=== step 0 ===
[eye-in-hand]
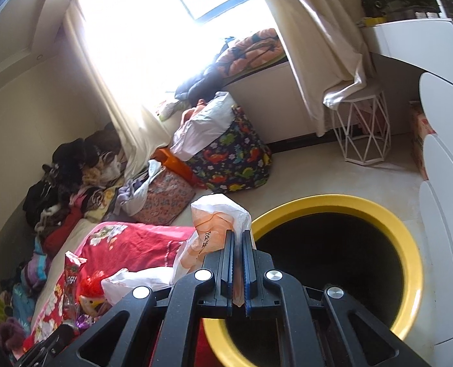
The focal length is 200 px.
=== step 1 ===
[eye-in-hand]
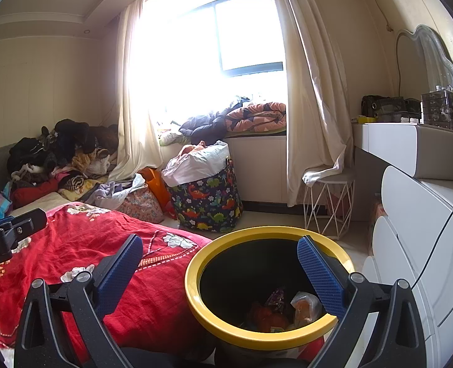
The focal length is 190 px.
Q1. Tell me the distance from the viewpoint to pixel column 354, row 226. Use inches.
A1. 45.5

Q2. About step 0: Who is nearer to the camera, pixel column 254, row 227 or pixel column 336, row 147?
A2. pixel column 254, row 227

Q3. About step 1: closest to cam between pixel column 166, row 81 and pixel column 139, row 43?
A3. pixel column 139, row 43

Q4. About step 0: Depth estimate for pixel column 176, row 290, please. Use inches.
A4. 2.7

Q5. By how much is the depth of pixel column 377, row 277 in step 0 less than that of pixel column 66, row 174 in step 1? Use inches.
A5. 44.6

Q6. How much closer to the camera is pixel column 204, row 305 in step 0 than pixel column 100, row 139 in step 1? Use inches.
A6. 61.5

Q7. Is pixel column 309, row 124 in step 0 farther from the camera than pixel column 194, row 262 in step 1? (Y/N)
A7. Y.

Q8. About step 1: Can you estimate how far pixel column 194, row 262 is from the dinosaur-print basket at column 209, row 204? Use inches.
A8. 38.5

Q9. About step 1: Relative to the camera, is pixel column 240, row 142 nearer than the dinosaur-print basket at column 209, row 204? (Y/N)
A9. N.

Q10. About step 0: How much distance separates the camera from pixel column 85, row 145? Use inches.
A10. 57.1

